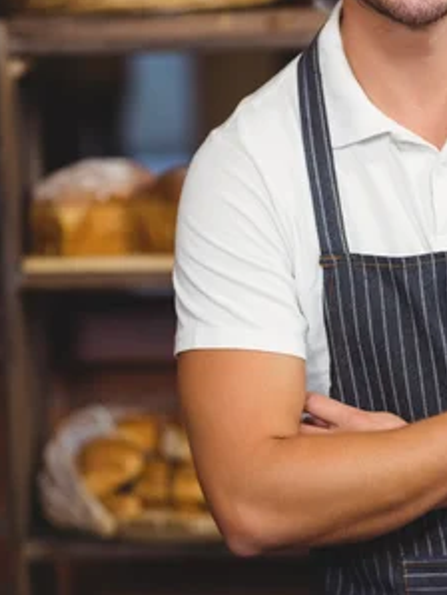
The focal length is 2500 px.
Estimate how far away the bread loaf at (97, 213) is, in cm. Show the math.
Opposite edges: (30, 210), (134, 210)
Actual size: about 12.0 cm
Size in the image = 134 - 30 = 104 px
Distance from the camera = focal length * actual size / size in the image = 2500 * 12.0 / 104 = 288.5 cm
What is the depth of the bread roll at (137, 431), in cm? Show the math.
Opposite edges: (114, 433), (160, 433)
Actual size: about 5.6 cm
Size in the image = 160 - 114 = 46 px
Distance from the camera = focal length * actual size / size in the image = 2500 * 5.6 / 46 = 304.3 cm
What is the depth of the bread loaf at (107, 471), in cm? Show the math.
Opposite edges: (77, 461), (145, 461)
Actual size: about 8.0 cm
Size in the image = 145 - 77 = 68 px
Distance from the camera = focal length * actual size / size in the image = 2500 * 8.0 / 68 = 294.1 cm
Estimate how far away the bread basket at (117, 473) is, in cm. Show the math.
Opposite edges: (38, 488), (201, 489)
Actual size: about 18.9 cm
Size in the image = sqrt((201 - 38)^2 + (489 - 488)^2) = 163 px
Distance from the camera = focal length * actual size / size in the image = 2500 * 18.9 / 163 = 289.9 cm
